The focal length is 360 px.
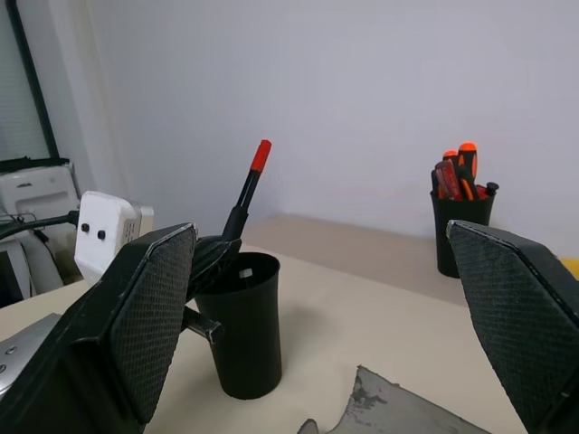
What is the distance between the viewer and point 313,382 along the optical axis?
0.334 metres

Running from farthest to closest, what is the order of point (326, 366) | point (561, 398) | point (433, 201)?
point (433, 201)
point (326, 366)
point (561, 398)

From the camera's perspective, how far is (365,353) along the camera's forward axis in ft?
1.191

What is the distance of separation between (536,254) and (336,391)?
289mm

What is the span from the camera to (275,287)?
0.312 meters

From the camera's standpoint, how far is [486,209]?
0.469 meters

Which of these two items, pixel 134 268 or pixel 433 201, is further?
pixel 433 201

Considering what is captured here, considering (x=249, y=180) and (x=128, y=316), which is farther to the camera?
(x=249, y=180)

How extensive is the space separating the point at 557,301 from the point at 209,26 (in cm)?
93.8

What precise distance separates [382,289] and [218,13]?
713mm

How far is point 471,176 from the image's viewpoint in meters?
0.482

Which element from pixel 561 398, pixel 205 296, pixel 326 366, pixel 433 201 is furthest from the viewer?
pixel 433 201

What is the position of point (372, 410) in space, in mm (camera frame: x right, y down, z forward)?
(67, 154, 281)

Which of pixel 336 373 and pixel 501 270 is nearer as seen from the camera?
pixel 501 270

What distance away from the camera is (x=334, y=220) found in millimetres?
765

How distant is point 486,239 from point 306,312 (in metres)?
0.384

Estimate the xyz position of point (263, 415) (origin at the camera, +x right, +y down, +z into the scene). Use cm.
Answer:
(-2.0, 16.9, 30.3)

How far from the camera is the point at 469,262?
0.089 m

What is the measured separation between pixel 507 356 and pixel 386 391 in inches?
9.19

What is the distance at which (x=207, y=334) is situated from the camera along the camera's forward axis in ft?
0.830

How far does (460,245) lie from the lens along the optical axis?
0.311 feet

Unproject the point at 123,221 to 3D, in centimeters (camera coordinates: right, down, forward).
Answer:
(-9.4, 0.3, 20.6)
